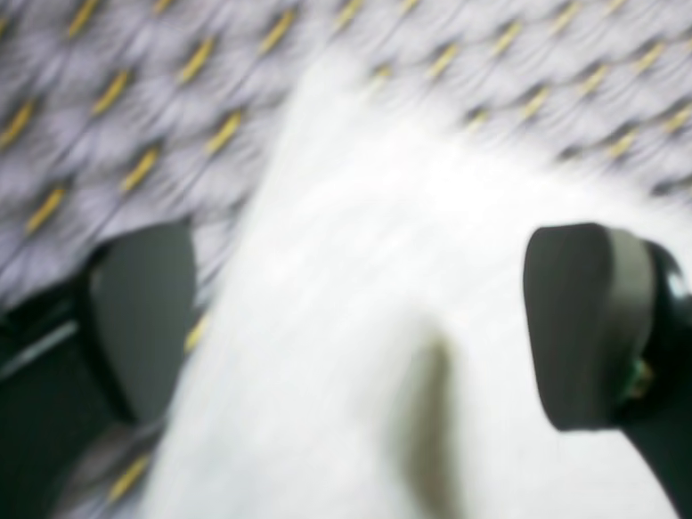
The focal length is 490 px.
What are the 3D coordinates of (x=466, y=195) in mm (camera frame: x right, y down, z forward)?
(43, -23, 172)

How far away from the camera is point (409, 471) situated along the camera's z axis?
0.145m

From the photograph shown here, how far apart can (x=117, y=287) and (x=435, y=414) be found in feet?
0.354

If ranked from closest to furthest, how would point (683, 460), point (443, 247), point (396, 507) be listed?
point (683, 460), point (396, 507), point (443, 247)

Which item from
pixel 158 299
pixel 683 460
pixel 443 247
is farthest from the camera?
pixel 443 247

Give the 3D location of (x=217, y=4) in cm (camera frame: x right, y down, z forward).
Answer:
(-4.5, -9.0, 17.7)

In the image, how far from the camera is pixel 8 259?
147 mm

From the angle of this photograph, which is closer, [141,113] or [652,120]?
[141,113]

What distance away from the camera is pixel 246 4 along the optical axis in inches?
7.02

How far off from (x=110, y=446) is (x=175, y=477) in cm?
2.0

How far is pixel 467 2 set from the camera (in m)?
0.191

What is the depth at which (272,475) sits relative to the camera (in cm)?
14.0

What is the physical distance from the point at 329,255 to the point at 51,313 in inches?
3.83

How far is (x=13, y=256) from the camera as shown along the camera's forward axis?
14.7 centimetres

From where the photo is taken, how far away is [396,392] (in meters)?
0.151

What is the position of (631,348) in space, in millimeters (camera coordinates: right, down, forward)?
(43, 13, 70)

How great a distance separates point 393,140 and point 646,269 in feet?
0.382

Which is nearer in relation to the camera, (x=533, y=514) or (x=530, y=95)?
(x=533, y=514)

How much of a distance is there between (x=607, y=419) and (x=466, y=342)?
0.271ft

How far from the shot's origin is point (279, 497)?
13.9 cm

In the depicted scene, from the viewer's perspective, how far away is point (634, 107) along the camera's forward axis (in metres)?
0.192

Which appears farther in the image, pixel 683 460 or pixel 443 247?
pixel 443 247
